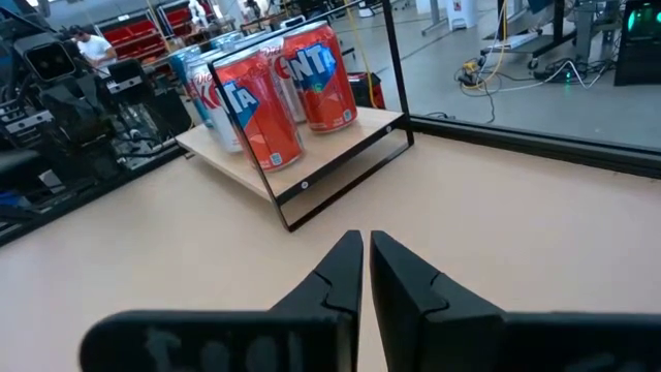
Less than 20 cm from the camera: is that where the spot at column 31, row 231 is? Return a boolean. false
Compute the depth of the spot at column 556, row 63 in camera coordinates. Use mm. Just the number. 2549
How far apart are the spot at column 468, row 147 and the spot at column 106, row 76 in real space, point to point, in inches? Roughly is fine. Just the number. 21
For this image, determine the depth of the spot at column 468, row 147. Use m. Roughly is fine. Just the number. 0.40
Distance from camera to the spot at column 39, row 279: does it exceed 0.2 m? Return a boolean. true
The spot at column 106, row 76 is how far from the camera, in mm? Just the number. 496
